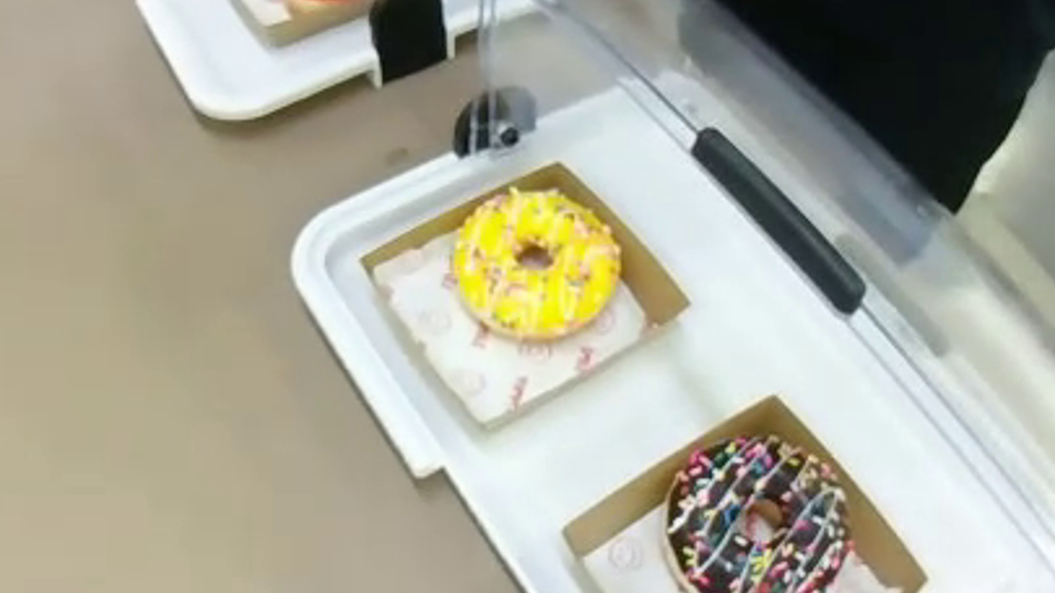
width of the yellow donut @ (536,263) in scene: 9.4 cm.
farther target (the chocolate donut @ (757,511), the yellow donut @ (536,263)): The yellow donut.
